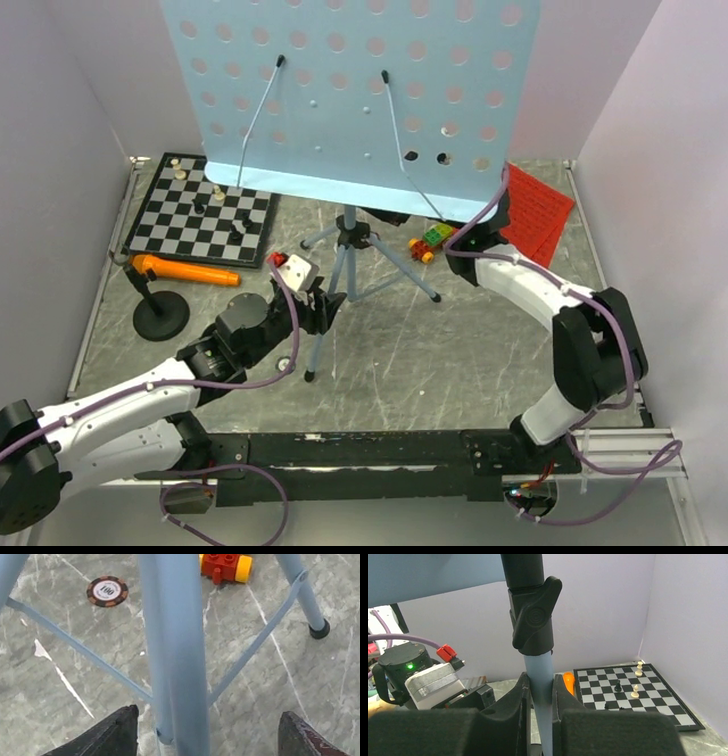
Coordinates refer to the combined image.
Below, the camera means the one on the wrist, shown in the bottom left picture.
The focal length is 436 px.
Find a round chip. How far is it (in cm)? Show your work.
Pixel: (108, 590)
Edges: (86, 592), (128, 592)
Size in the image = 128 - 86 = 42 px
Physical size: about 4.1 cm
Depth = focal length * physical size / size in the image = 436 * 4.1 / 42 = 42.6 cm
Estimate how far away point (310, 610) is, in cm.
38.0
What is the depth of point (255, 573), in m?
0.470
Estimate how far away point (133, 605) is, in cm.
43.0
